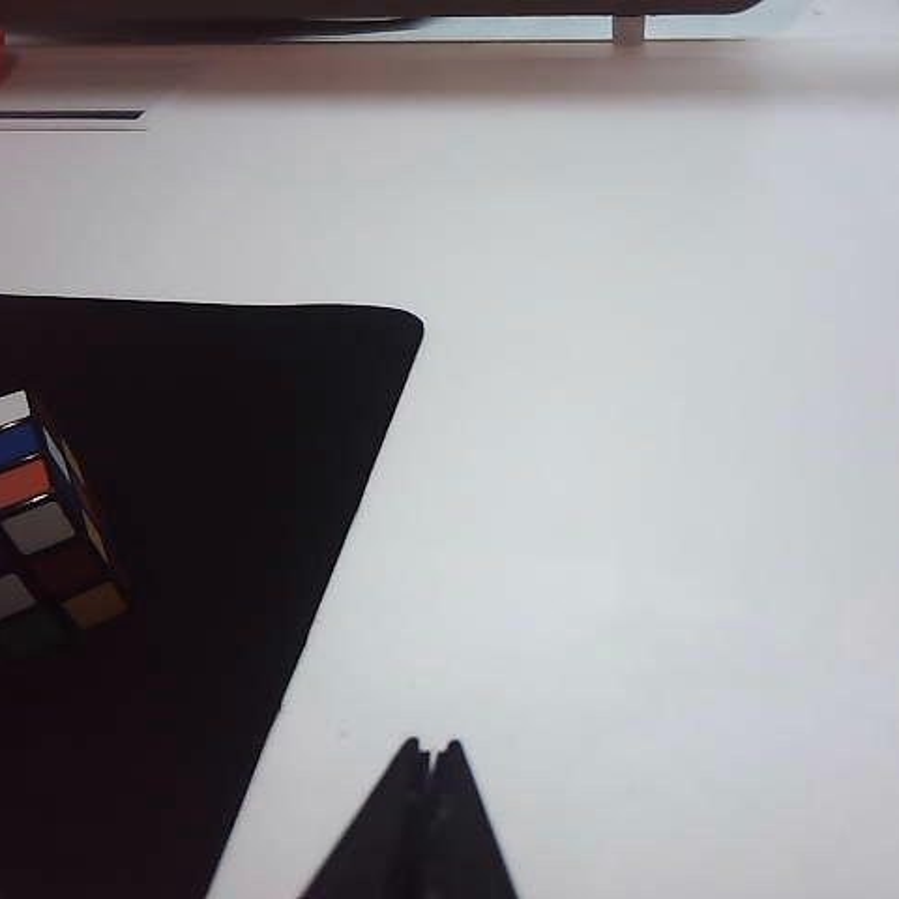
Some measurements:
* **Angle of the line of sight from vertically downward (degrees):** 46
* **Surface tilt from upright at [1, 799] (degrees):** 89
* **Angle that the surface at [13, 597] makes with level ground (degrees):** 90
